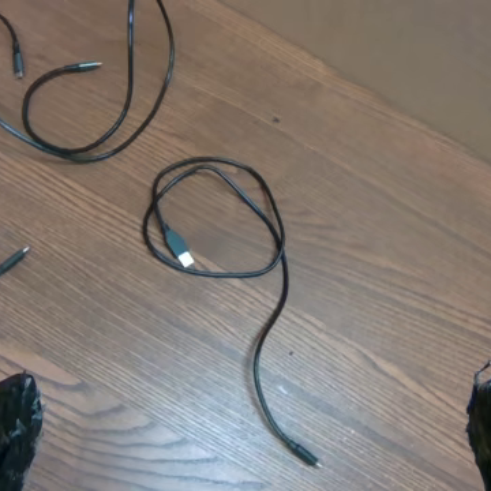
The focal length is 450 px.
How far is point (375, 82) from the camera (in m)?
0.65
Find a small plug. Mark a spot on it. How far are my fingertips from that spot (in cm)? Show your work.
Where the fingertips would meet: at (257, 403), depth: about 9.5 cm
Small plug: at (176, 246), depth: about 45.4 cm
Forward = object depth - fingertip depth = 45.4 - 9.5 = 35.9 cm
Right of the fingertips: about -8.6 cm
Down from the fingertips: about -3.4 cm
Distance = sqrt(forward^2 + right^2 + down^2) = sqrt(35.9^2 + (-8.6)^2 + (-3.4)^2) = 37.1 cm
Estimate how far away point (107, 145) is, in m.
0.49
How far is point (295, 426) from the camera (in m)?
0.42
